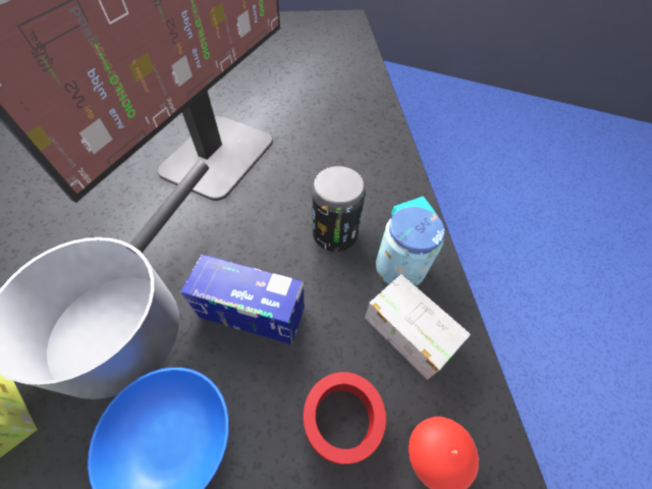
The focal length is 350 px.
Operator: The bowl seen at [160, 434] is less than 100 centimetres from camera, true? Reply YES or NO.
Robot: YES
Operator: Let me know the depth of the box seen at [416, 326]. I need it in centimeters. Write numbers in words.
Robot: Fifty centimetres
Operator: Determine whether pixel [225, 174] is located at a distance greater than 100 centimetres from the camera. Reply YES or NO.
Robot: NO
